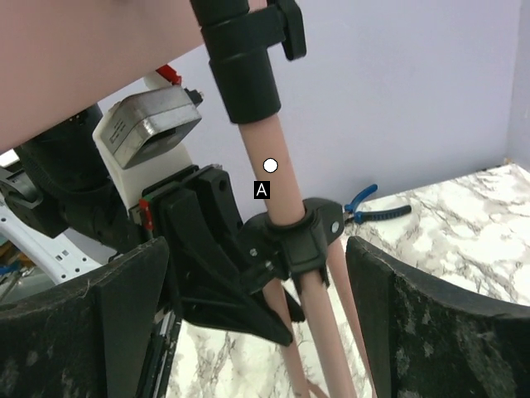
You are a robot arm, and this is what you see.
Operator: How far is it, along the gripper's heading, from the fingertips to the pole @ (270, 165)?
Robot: 0.026 m.
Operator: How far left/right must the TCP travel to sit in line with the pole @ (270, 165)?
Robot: Right 0.007 m.
